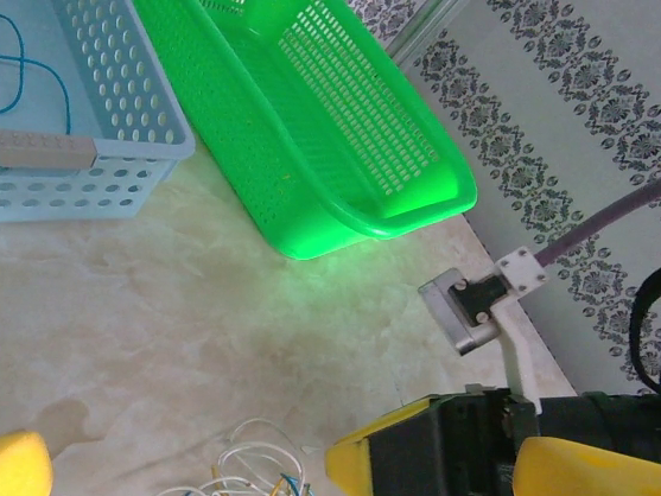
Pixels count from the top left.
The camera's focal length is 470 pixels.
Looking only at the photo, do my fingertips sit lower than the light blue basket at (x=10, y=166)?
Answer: yes
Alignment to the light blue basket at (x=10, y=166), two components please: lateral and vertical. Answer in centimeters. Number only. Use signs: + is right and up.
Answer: [-12.6, 2.9]
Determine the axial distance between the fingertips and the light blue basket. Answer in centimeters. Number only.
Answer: 14.8
